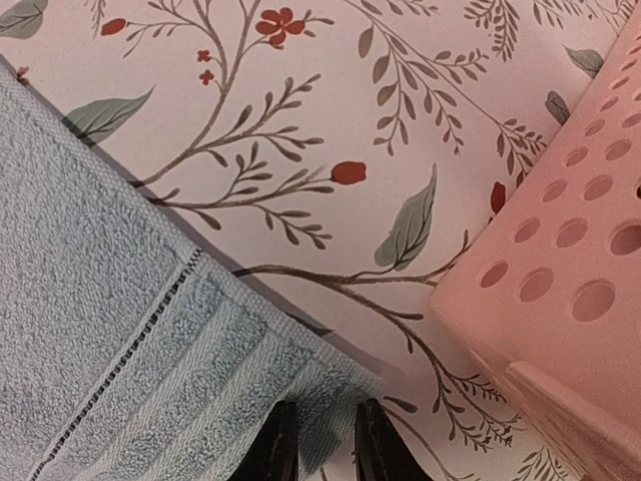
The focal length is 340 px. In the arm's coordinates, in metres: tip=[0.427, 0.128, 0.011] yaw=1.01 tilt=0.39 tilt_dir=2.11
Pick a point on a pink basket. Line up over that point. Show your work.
Pink basket: at (542, 300)
Spot straight below the gripper: (324, 407)
Offset right in the image ≈ 0.037 m
Offset up in the image ≈ 0.042 m
Image right, in the arm's axes = (cos(yaw), sin(yaw)) = (cos(1.01), sin(1.01)) = (0.532, 0.847)
Image up, in the arm's axes = (-sin(yaw), cos(yaw)) = (-0.847, 0.532)
Move = offset right · image right + offset up · image up = 0.037 · (0.532, 0.847) + 0.042 · (-0.847, 0.532) = (-0.016, 0.054) m
Target = tip + move = (0.427, 0.128) + (-0.016, 0.054) = (0.411, 0.182) m
Length of the move = √((-0.016)² + 0.054²) = 0.056 m
Already lined up (within 0.02 m)? 0.056 ≥ 0.02, so no
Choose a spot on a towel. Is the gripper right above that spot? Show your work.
Towel: at (145, 365)
Spot straight below the gripper: (324, 407)
Offset right in the image ≈ -0.052 m
Offset up in the image ≈ 0.017 m
Image right, in the arm's axes = (cos(yaw), sin(yaw)) = (cos(1.01), sin(1.01)) = (0.532, 0.847)
Image up, in the arm's axes = (-sin(yaw), cos(yaw)) = (-0.847, 0.532)
Move = offset right · image right + offset up · image up = -0.052 · (0.532, 0.847) + 0.017 · (-0.847, 0.532) = (-0.042, -0.035) m
Target = tip + move = (0.427, 0.128) + (-0.042, -0.035) = (0.385, 0.093) m
Length of the move = √((-0.042)² + (-0.035)²) = 0.055 m
Lined up (within 0.02 m)? 0.055 ≥ 0.02, so no
